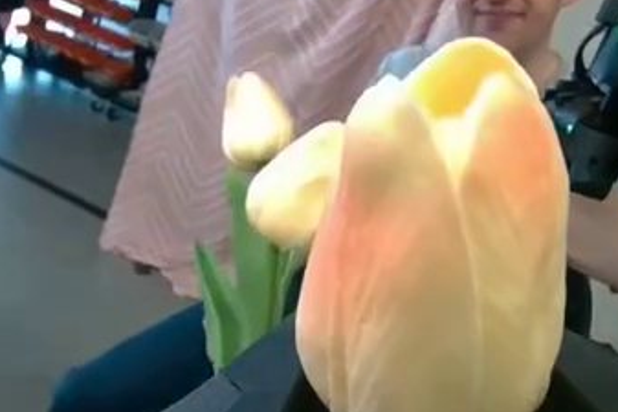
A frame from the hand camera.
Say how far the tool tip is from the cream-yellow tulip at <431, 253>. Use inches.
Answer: 1.7 in.
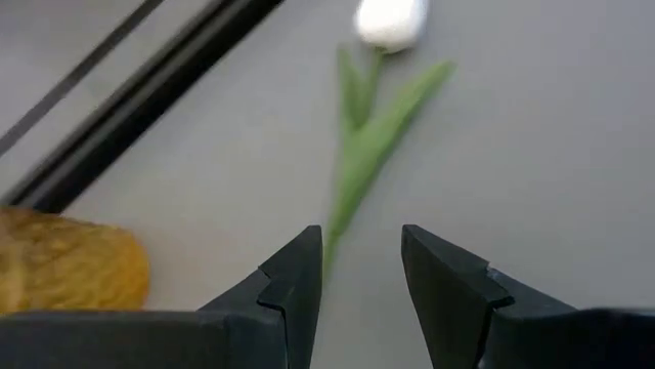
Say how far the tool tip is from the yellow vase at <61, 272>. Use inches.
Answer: 5.0 in.
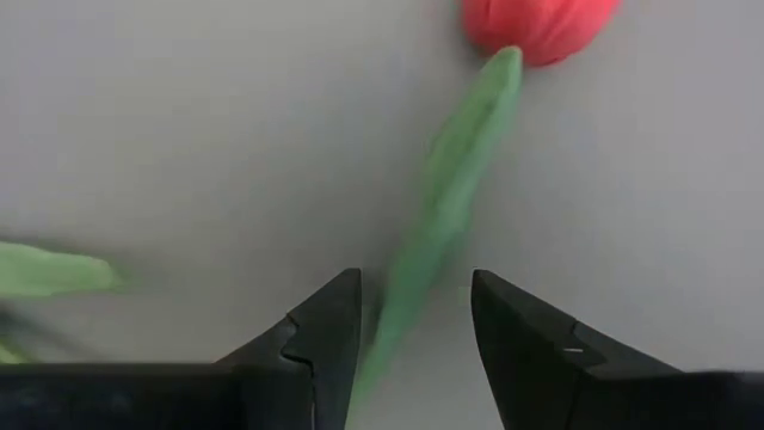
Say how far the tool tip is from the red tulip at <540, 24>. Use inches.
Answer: 2.7 in.
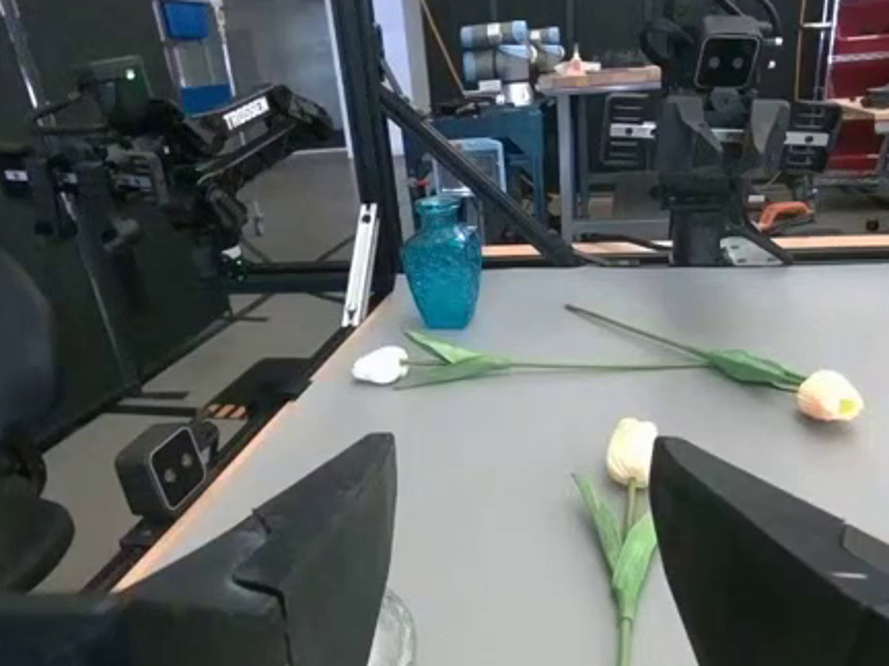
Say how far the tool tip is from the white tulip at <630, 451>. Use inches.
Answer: 12.2 in.
